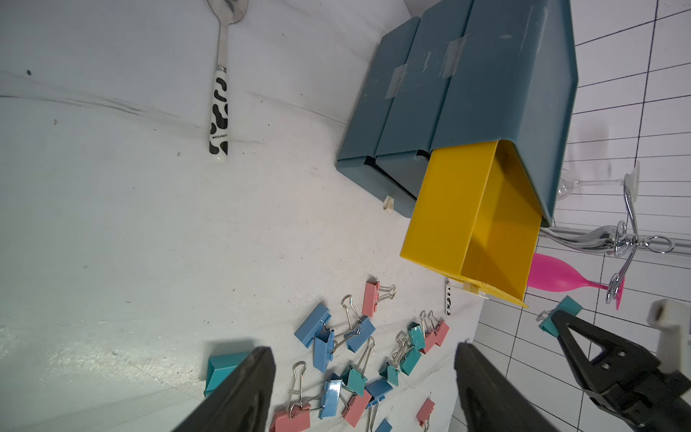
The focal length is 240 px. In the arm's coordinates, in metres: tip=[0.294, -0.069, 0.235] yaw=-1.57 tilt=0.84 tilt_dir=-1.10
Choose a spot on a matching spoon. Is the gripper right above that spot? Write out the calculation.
Matching spoon: pixel (220, 93)
Going straight down, the gripper lands at: (208, 250)
Offset right in the picture ≈ 0.018 m
Offset up in the picture ≈ 0.145 m
Picture right, in the arm's axes = (cos(yaw), sin(yaw)) = (cos(-1.57), sin(-1.57)) = (0.001, -1.000)
Picture up, in the arm's axes = (-sin(yaw), cos(yaw)) = (1.000, 0.001)
Move = offset right × picture right + offset up × picture up = 0.018 × (0.001, -1.000) + 0.145 × (1.000, 0.001) = (0.145, -0.018) m
Goal = tip + move = (0.294, -0.069) + (0.145, -0.018) = (0.439, -0.087) m
Distance to move = √(0.145² + (-0.018)²) = 0.146 m
Lined up (within 0.02 m)? 0.146 ≥ 0.02, so no
